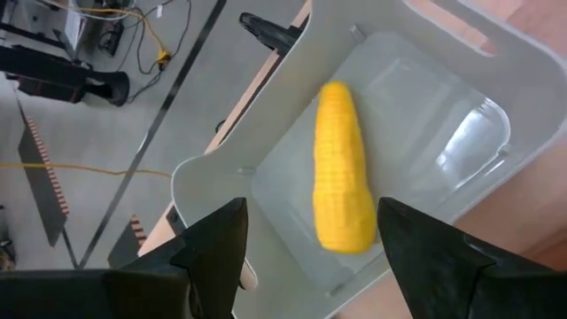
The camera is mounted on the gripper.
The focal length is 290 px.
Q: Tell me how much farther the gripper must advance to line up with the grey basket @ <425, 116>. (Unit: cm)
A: 9.8 centimeters
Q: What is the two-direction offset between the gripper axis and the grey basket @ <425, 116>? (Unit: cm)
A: Right by 8.5 centimeters, up by 1.8 centimeters
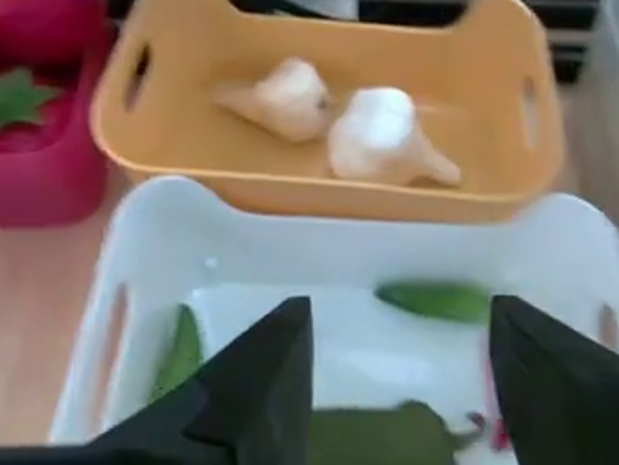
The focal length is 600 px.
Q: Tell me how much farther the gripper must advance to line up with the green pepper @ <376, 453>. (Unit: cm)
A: 8.7 centimeters
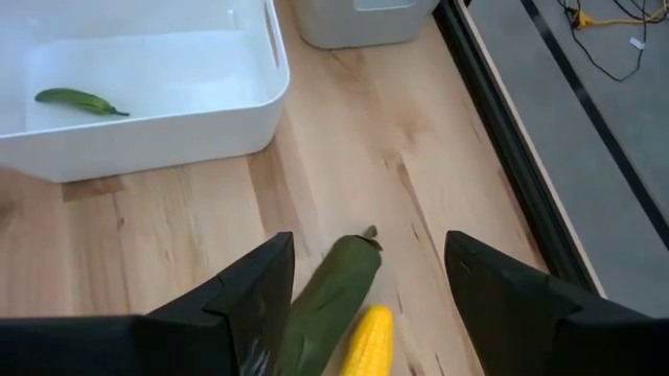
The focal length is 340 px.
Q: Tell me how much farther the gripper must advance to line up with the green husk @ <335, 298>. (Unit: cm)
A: 9.1 centimeters
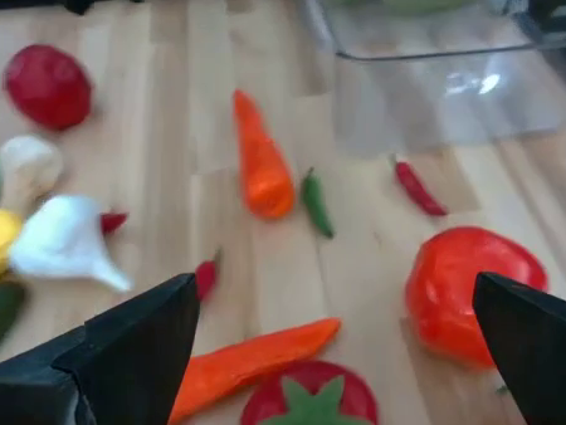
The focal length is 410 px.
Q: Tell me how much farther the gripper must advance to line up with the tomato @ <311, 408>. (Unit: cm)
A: 4.1 centimeters
